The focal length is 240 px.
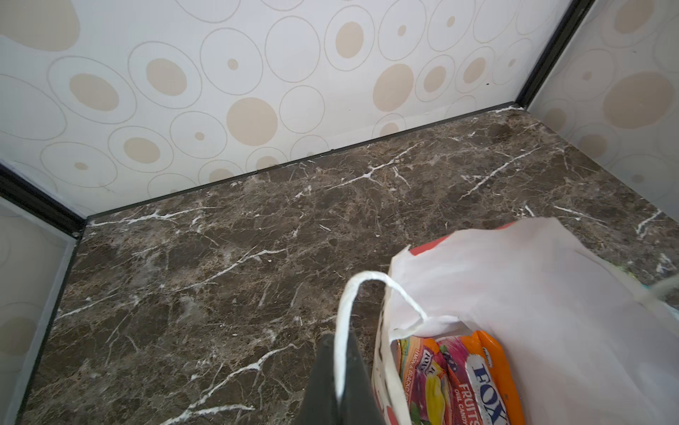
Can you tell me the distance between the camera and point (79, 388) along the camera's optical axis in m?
0.339

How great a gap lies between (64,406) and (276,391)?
0.971 feet

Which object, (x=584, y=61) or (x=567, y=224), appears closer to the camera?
(x=567, y=224)

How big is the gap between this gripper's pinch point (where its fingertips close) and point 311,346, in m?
0.298

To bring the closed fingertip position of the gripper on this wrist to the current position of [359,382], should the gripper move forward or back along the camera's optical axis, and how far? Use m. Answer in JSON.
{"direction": "back", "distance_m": 0.025}

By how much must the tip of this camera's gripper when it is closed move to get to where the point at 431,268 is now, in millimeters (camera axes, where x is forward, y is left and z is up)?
(112, -83, 5)

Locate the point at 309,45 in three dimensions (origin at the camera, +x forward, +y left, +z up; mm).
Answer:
(446, 51, 293)

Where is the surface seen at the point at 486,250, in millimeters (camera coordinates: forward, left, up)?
(209, -132, -31)

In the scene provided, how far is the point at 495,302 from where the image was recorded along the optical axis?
23.8 centimetres

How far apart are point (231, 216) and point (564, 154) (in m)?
0.767

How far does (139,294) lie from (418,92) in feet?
2.344

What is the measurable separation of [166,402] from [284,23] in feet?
1.879

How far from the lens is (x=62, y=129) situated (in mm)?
410

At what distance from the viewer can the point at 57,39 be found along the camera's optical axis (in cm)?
33.4

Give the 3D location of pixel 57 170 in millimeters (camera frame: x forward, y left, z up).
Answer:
(452, 534, 76)

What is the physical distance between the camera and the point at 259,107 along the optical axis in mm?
497

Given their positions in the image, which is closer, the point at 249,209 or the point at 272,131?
the point at 249,209

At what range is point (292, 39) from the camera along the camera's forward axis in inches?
16.89

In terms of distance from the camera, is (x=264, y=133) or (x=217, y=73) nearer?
(x=217, y=73)

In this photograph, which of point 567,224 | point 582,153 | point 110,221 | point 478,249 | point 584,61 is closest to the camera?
point 478,249

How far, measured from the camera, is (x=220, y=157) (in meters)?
0.547

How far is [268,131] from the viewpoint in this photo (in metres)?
0.542

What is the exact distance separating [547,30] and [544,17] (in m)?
0.041

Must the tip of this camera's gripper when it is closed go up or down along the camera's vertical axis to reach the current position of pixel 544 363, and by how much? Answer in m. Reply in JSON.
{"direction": "down", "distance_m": 0.079}

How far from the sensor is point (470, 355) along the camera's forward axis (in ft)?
0.918

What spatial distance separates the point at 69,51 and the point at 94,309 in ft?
1.241

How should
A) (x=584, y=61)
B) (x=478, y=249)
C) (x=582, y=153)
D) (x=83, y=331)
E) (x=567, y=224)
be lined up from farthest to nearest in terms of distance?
(x=582, y=153) > (x=584, y=61) > (x=567, y=224) > (x=83, y=331) > (x=478, y=249)
